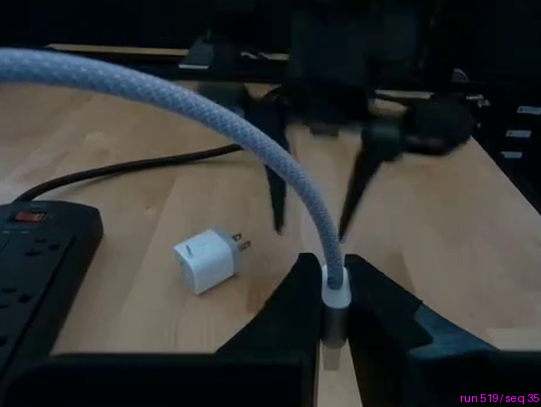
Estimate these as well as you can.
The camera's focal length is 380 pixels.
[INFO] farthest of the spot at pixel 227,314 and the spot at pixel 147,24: the spot at pixel 147,24
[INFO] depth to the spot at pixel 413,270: 30.5 centimetres
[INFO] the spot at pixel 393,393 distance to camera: 6.0 centimetres
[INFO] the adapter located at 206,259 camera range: 26.7 centimetres
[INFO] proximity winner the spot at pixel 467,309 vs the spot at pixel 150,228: the spot at pixel 467,309
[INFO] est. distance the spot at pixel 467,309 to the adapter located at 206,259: 19.6 centimetres
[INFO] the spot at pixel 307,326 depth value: 6.4 centimetres
